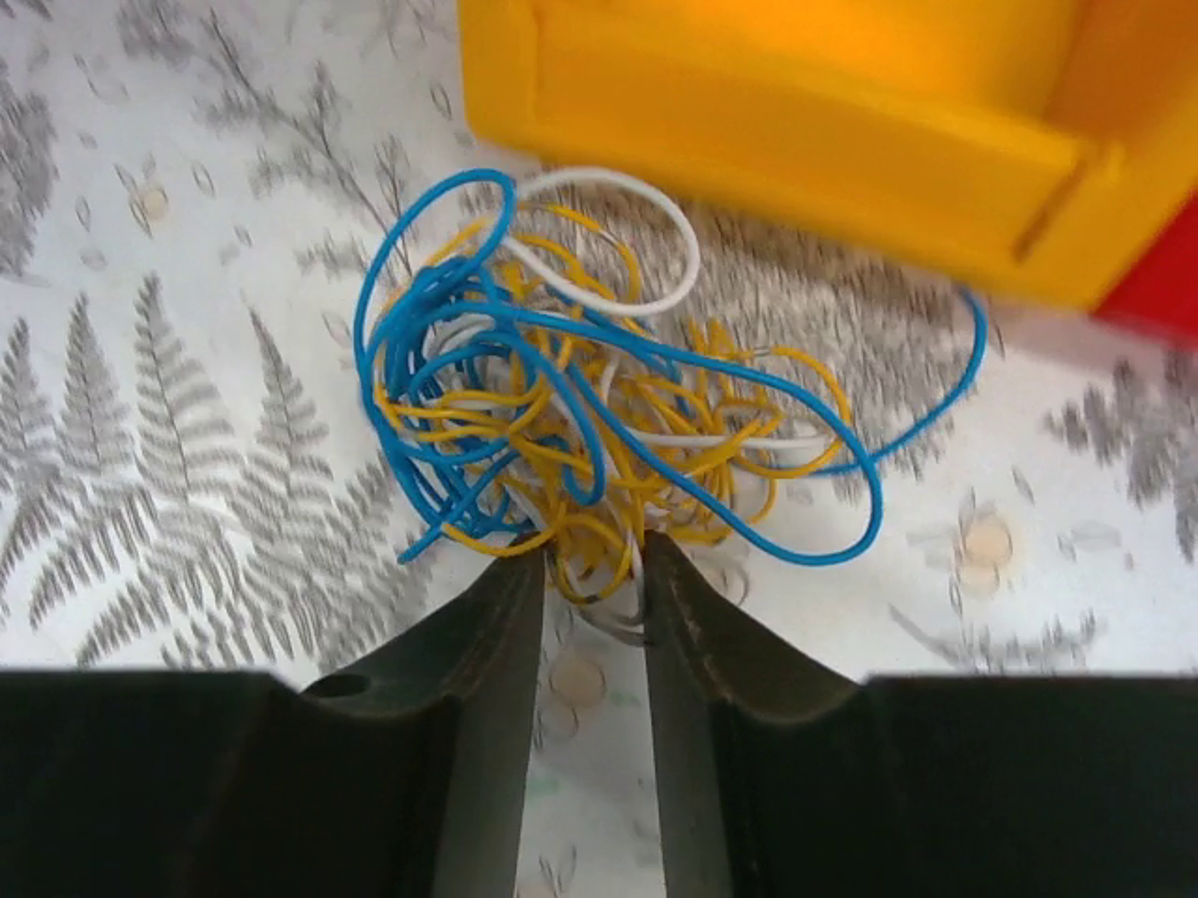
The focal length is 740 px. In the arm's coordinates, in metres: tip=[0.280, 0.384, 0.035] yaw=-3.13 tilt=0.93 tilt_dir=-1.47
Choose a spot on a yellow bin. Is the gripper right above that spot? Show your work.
Yellow bin: pixel (1004, 144)
Spot straight below the gripper: (592, 551)
Offset right in the picture ~ 0.070 m
Offset up in the picture ~ 0.067 m
Picture right, in the arm's axes = (cos(yaw), sin(yaw)) = (cos(-3.13), sin(-3.13)) = (-1.000, -0.012)
Picture up, in the arm's axes = (-sin(yaw), cos(yaw)) = (0.012, -1.000)
Move = offset right * picture right + offset up * picture up = 0.070 * (-1.000, -0.012) + 0.067 * (0.012, -1.000) = (-0.069, -0.068) m
Goal = tip + move = (0.280, 0.384) + (-0.069, -0.068) = (0.211, 0.316) m
Length of the move = sqrt((-0.069)**2 + (-0.068)**2) = 0.097 m
Lined up (within 0.02 m)? 0.097 >= 0.02, so no
